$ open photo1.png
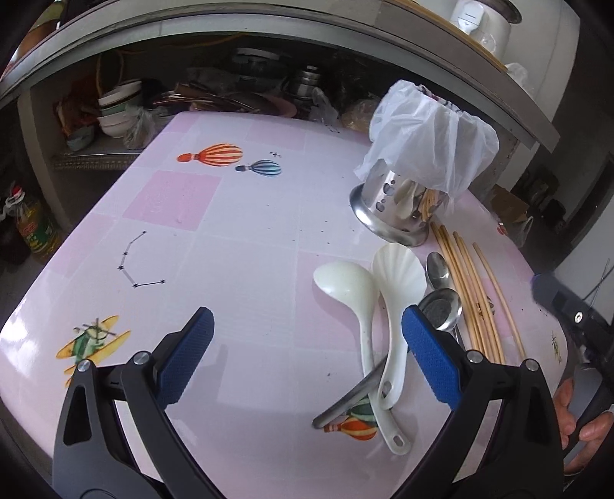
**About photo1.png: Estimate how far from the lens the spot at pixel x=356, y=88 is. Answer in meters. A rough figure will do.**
0.70 metres.

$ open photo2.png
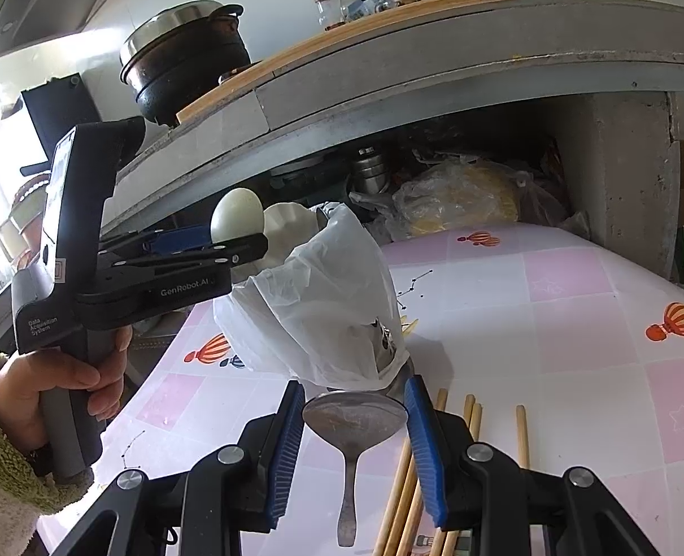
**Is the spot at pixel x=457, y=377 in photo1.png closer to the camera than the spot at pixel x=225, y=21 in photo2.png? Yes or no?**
Yes.

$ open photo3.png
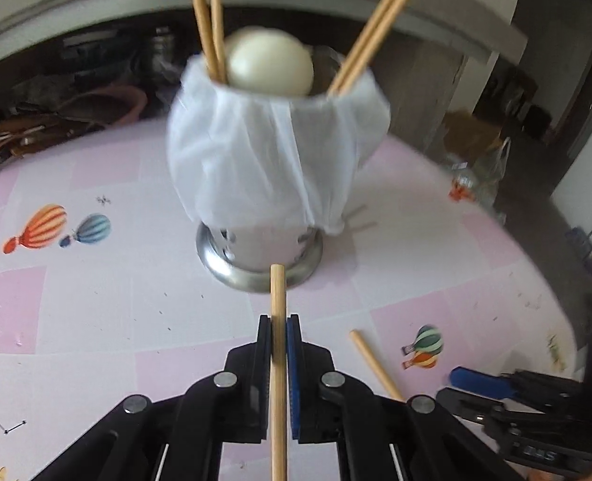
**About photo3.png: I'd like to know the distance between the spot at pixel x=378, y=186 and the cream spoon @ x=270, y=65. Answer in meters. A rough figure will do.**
0.25 metres.

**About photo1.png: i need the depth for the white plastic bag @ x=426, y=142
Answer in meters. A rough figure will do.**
0.18 metres.

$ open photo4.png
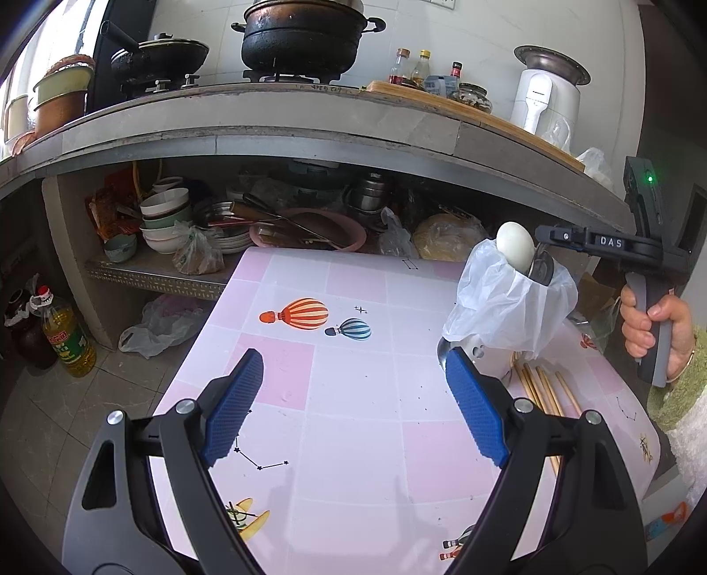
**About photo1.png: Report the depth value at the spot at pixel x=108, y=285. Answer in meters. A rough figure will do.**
0.14 metres.

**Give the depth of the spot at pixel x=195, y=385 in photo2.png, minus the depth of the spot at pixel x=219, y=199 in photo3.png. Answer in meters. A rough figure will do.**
0.28 metres.

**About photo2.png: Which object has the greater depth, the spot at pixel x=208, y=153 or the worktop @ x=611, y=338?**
The spot at pixel x=208, y=153.

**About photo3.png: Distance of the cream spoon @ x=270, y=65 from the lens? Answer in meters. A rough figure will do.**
0.16 metres.

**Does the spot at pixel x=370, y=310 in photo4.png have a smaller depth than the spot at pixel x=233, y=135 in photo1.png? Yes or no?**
No.

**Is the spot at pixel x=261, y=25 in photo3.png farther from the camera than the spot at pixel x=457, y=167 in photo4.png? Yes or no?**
Yes.

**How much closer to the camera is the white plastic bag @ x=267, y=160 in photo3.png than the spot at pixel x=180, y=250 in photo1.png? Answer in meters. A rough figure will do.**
0.05 metres.

